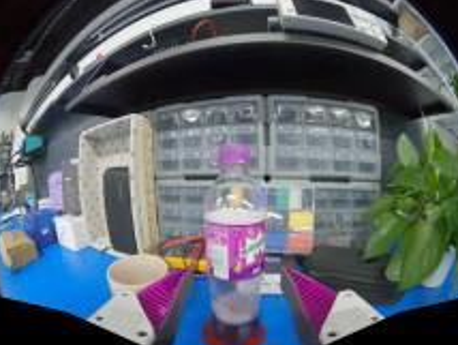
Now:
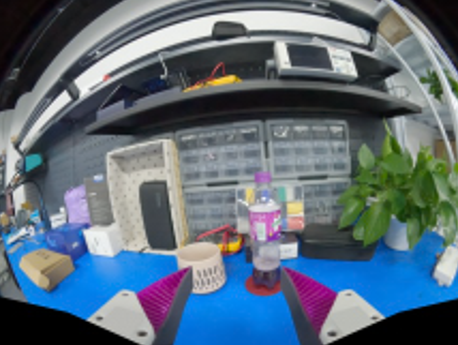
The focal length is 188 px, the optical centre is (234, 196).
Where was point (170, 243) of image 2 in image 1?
[131, 246]
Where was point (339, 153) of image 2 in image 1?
[366, 148]
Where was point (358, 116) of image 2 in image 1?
[386, 112]
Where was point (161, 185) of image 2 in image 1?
[123, 172]
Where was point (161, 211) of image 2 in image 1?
[122, 205]
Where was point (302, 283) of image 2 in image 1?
on the gripper
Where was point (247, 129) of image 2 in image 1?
[242, 106]
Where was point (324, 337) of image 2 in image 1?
on the gripper
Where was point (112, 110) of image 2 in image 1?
[93, 86]
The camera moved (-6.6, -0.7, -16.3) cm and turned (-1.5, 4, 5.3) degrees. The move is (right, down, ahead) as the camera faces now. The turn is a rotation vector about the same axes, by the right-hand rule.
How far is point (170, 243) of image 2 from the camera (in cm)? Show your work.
Match in image 1: (131, 246)
Lens distortion: too large to triangulate
Estimated depth ≈ 55.0 cm
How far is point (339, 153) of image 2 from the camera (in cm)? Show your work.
Match in image 1: (366, 148)
Lens distortion: too large to triangulate
Estimated depth ≈ 51.7 cm
